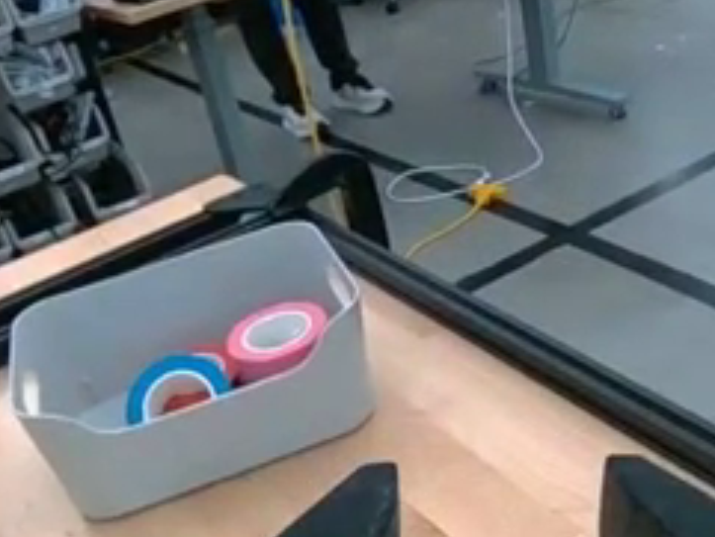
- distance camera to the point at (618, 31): 13 feet.
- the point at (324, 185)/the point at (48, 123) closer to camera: The point at (324, 185).
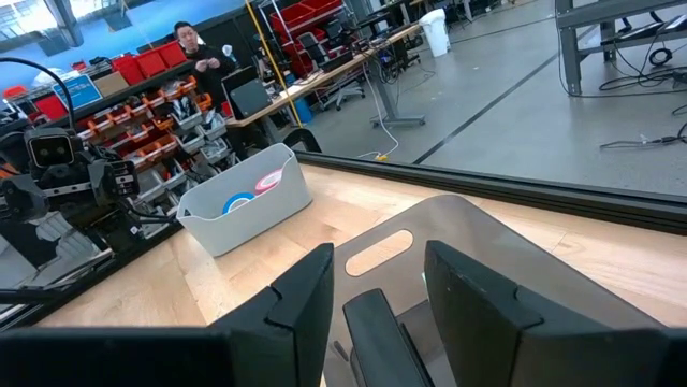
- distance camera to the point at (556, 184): 1 foot.
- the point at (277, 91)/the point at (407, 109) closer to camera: The point at (277, 91).
